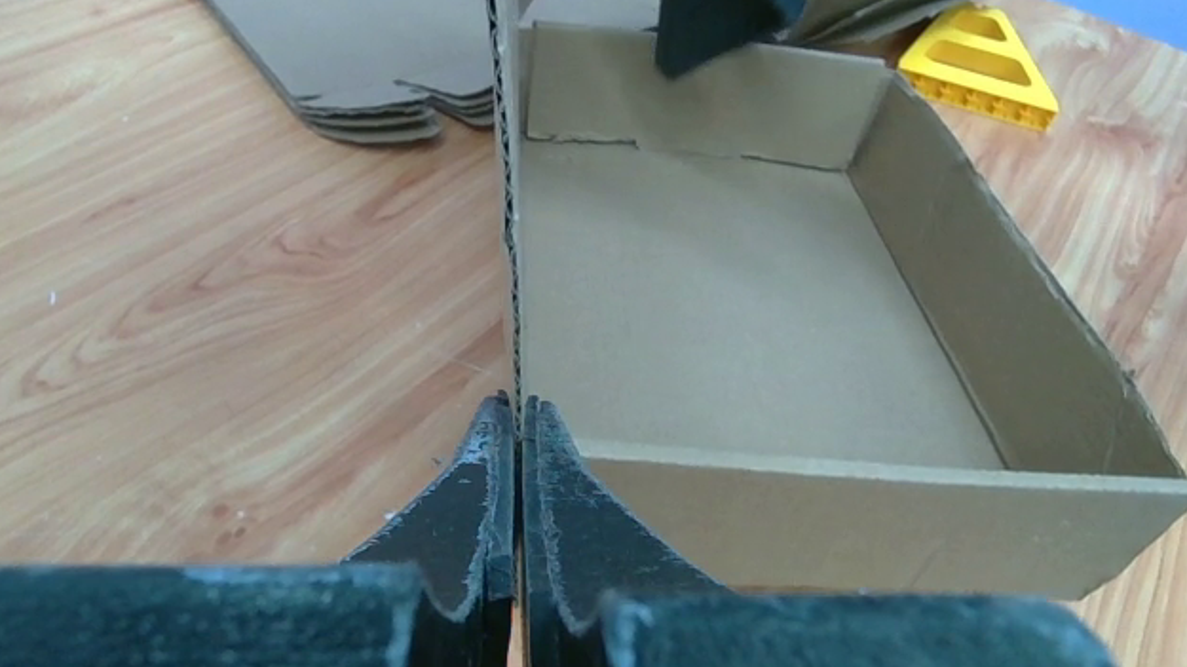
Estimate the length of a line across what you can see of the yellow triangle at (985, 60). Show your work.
True size ≈ 8.0 cm
Opposite edges: (915, 40), (1043, 77)
Size in the image = √((1043 − 915)² + (77 − 40)²) = 133 px
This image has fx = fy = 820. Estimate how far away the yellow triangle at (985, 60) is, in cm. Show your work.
Distance from the camera = focal length × true size / size in the image = 820 × 8.0 / 133 = 49.3 cm
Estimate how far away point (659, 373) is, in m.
0.326
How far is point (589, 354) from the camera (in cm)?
32.9
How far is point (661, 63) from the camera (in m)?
0.373
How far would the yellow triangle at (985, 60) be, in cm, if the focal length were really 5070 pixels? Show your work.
Distance from the camera = focal length × true size / size in the image = 5070 × 8.0 / 133 = 305.0 cm
